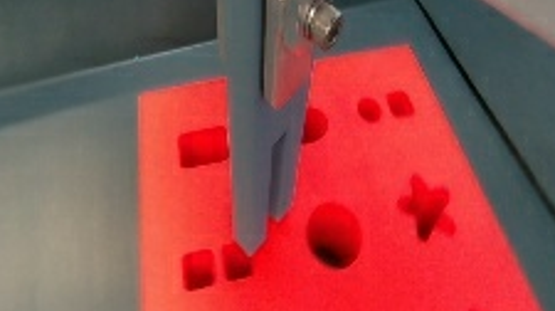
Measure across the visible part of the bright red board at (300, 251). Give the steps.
Physical size ≈ 23.2 cm
Opposite edges: (141, 254), (508, 248)
Size in pixels = √((508 − 141)² + (254 − 248)²) = 367 px
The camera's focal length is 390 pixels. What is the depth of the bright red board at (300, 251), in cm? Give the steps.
Depth = focal length × physical size / size in pixels = 390 × 23.2 / 367 = 24.7 cm
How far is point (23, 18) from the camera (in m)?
0.34
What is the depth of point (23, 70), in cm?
36.4
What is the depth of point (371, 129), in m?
0.28
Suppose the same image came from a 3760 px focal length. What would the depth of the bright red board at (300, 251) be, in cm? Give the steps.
Depth = focal length × physical size / size in pixels = 3760 × 23.2 / 367 = 237.7 cm
